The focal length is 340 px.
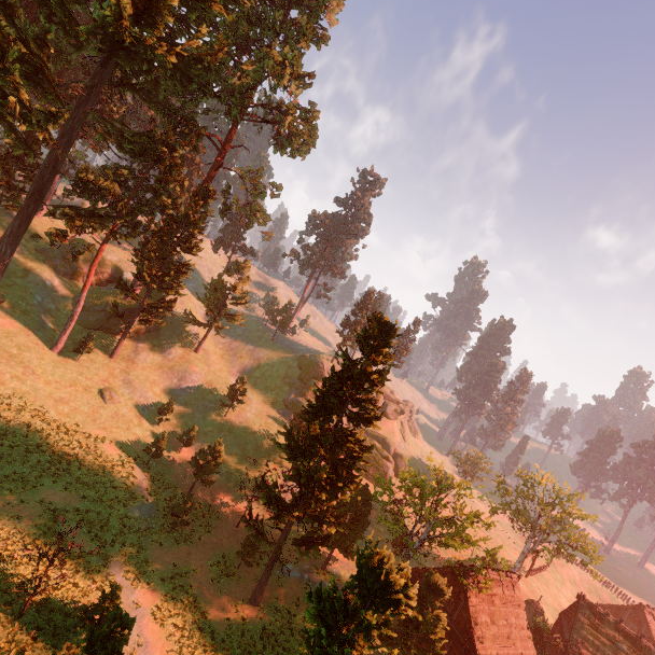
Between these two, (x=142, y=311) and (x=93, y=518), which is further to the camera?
(x=142, y=311)

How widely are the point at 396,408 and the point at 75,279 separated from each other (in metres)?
60.1

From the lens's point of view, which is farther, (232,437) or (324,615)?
(232,437)

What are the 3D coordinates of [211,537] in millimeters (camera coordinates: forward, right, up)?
(30992, -10422, -18930)

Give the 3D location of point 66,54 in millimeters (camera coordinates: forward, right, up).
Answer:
(42406, -32057, 33502)

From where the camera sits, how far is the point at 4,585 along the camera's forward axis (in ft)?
61.3

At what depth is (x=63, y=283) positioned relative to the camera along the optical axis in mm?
47220

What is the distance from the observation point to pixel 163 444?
110ft

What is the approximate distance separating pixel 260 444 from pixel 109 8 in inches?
1801

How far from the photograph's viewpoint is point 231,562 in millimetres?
29616

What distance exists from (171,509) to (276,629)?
12469 millimetres

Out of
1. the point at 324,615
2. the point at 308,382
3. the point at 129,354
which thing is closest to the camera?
the point at 324,615

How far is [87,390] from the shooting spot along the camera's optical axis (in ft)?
119

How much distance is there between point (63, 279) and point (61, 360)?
16.6m

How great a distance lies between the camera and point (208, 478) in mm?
34628

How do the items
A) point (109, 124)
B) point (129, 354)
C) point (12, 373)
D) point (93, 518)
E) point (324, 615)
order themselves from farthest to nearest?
point (129, 354) > point (109, 124) > point (12, 373) > point (93, 518) > point (324, 615)

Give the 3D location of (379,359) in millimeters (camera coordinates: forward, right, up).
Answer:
(25687, 3912, -2393)

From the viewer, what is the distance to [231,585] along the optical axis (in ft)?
90.7

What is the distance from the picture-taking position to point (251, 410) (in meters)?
50.8

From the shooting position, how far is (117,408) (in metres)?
37.0

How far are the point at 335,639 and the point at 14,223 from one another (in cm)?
4572

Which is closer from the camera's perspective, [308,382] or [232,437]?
[232,437]

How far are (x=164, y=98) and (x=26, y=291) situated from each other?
28.7 m
